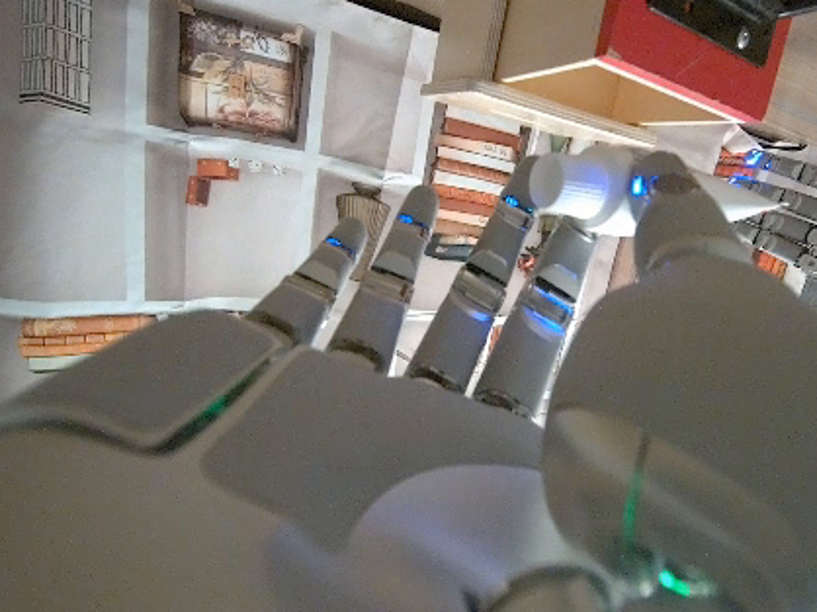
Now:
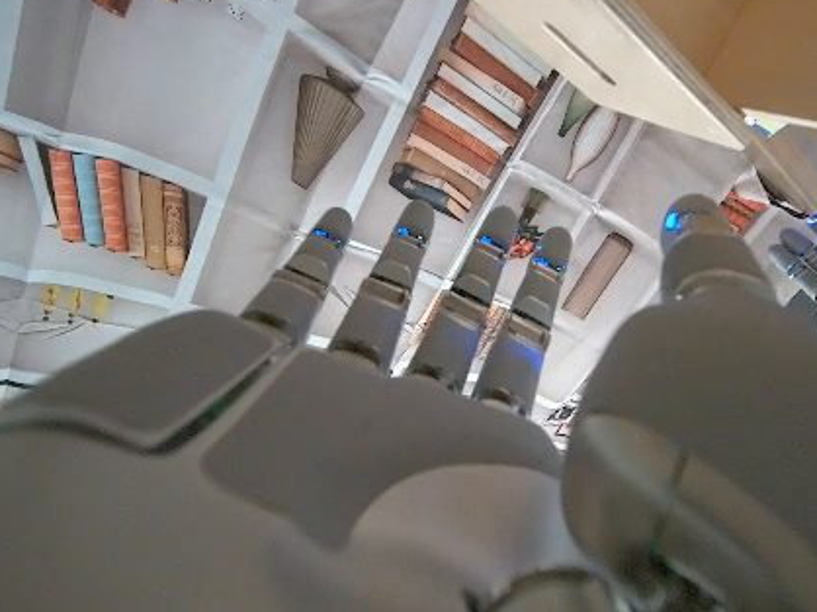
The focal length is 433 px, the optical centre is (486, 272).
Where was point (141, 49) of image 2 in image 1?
[223, 223]
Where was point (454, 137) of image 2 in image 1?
[465, 198]
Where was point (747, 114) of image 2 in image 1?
[646, 125]
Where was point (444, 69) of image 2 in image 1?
[442, 150]
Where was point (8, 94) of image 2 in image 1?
[146, 289]
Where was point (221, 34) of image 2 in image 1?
[273, 190]
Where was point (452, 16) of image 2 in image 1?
[435, 109]
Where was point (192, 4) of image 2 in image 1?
[249, 178]
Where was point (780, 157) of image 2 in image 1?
hidden
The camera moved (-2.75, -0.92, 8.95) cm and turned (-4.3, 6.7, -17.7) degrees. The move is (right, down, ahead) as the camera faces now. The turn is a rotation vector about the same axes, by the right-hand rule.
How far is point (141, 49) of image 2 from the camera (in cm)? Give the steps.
Same point in image 1: (223, 223)
Lens distortion: small, but non-square pixels can throw off triangulation
Depth by eye ≈ 42.5 cm
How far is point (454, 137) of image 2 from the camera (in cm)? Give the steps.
Same point in image 1: (465, 198)
Lens distortion: small, but non-square pixels can throw off triangulation
Depth by eye ≈ 56.6 cm
